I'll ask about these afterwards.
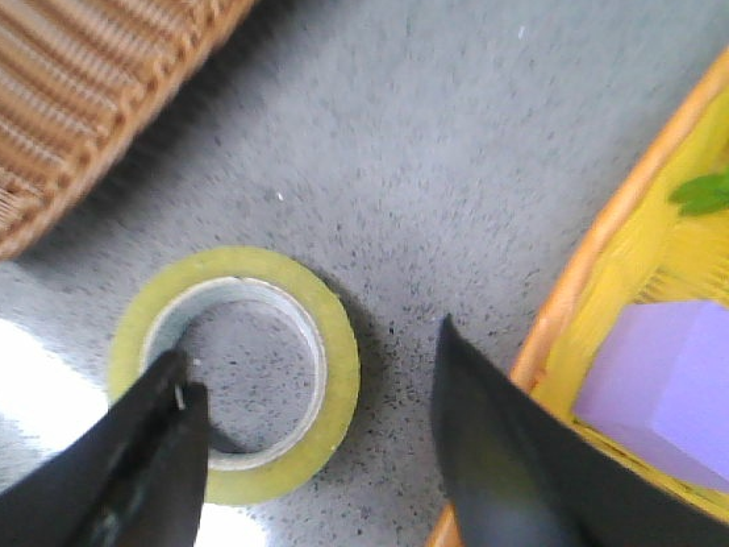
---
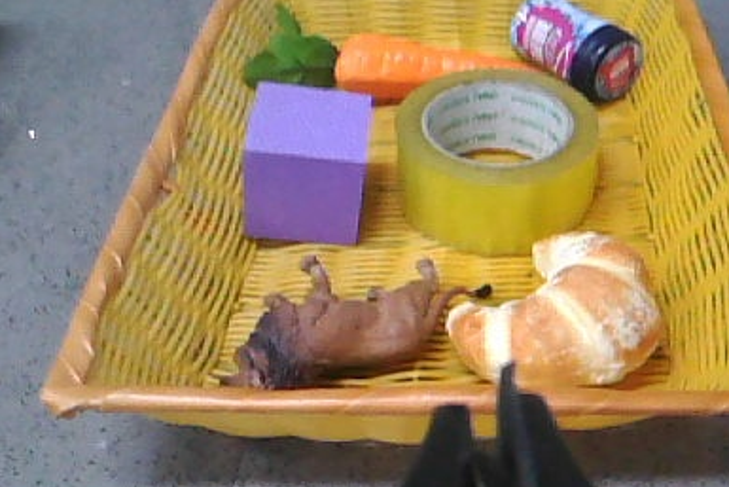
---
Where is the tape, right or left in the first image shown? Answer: left
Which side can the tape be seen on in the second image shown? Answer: right
